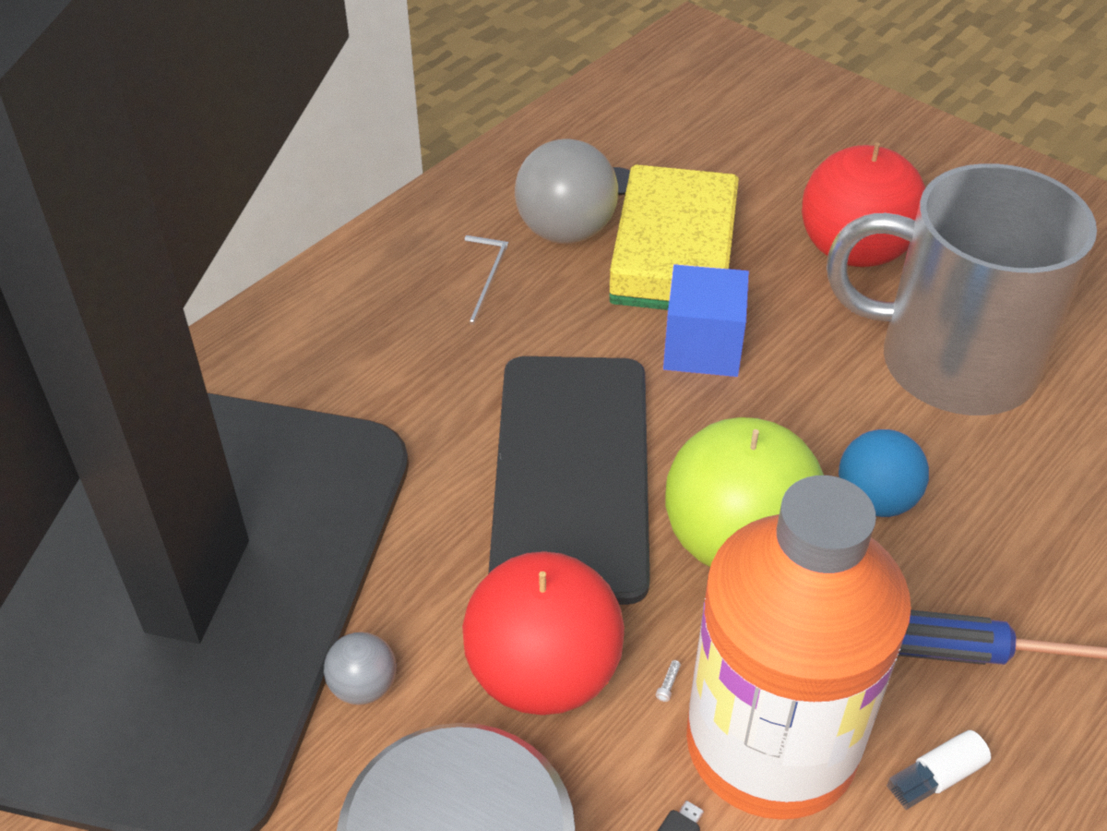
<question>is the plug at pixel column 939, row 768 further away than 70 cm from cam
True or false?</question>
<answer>False</answer>
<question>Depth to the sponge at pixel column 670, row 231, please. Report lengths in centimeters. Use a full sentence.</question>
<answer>The sponge at pixel column 670, row 231 is at a depth of 70.4 cm.</answer>
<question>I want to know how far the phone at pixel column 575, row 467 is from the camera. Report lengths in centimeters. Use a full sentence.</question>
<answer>From the viewpoint of this photo, the phone at pixel column 575, row 467 is 61.3 cm away.</answer>
